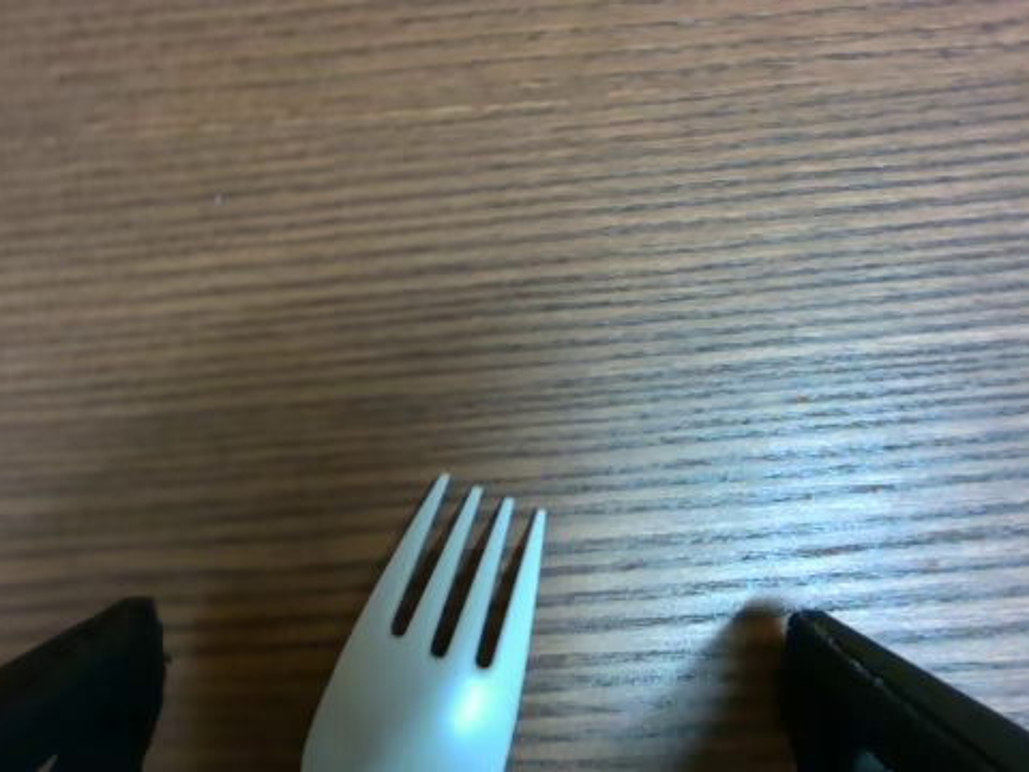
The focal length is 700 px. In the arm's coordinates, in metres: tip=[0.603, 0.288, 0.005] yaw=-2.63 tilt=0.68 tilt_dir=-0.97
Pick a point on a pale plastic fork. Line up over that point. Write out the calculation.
Pale plastic fork: at (416, 715)
Where the gripper would land: (470, 628)
Gap right in the picture ≈ -0.007 m
Gap up in the picture ≈ -0.011 m
Picture right, in the arm's axes = (cos(yaw), sin(yaw)) = (cos(-2.63), sin(-2.63)) = (-0.872, -0.490)
Picture up, in the arm's axes = (-sin(yaw), cos(yaw)) = (0.490, -0.872)
Move = gap right × picture right + gap up × picture up = -0.007 × (-0.872, -0.490) + (-0.011) × (0.490, -0.872) = (0.001, 0.013) m
New position = tip + move = (0.603, 0.288) + (0.001, 0.013) = (0.604, 0.301) m
Distance to move = √(0.001² + 0.013²) = 0.013 m
Lined up already (within 0.02 m)? 0.013 < 0.02, so yes
